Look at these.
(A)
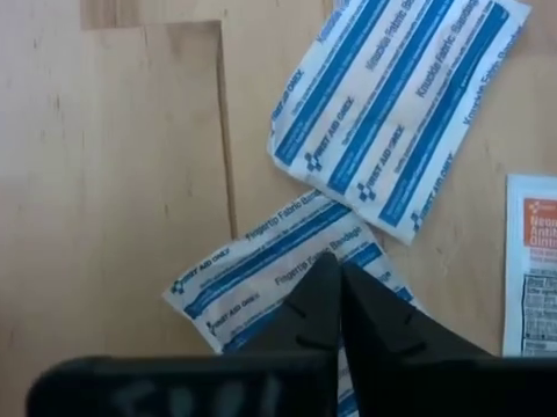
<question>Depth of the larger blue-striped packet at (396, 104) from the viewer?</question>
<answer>112 millimetres</answer>
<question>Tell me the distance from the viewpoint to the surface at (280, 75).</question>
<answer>115 millimetres</answer>
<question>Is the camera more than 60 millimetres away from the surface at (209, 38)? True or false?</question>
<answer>true</answer>
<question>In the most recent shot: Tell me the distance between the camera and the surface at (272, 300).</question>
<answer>107 millimetres</answer>
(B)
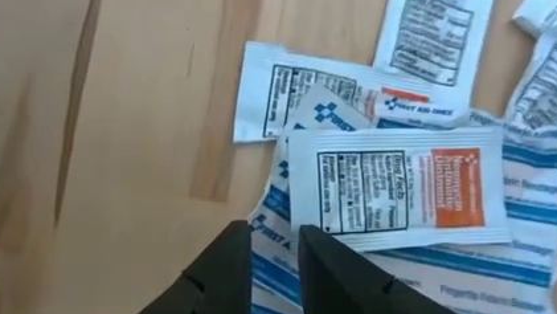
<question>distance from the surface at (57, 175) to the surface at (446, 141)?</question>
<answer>108 millimetres</answer>
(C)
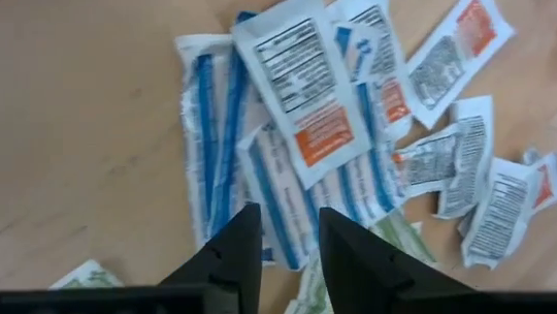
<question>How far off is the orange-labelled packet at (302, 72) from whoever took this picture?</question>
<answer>117 millimetres</answer>
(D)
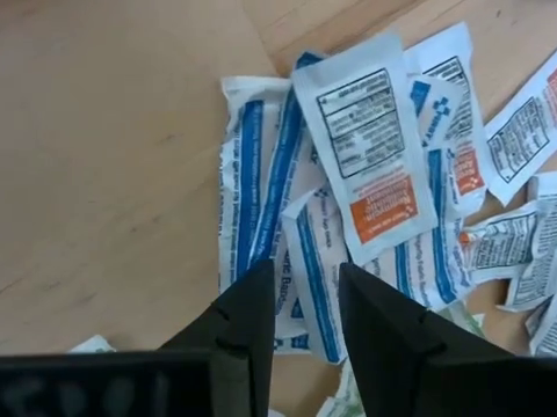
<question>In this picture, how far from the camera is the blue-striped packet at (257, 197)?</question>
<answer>105 millimetres</answer>
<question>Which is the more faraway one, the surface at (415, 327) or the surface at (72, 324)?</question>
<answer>the surface at (72, 324)</answer>
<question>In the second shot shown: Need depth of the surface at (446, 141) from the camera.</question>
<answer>128 millimetres</answer>
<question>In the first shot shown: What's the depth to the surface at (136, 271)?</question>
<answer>109 millimetres</answer>
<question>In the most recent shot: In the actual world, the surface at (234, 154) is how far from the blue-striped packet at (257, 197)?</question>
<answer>13 millimetres</answer>
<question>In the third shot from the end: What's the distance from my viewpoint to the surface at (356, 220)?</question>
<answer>118 millimetres</answer>
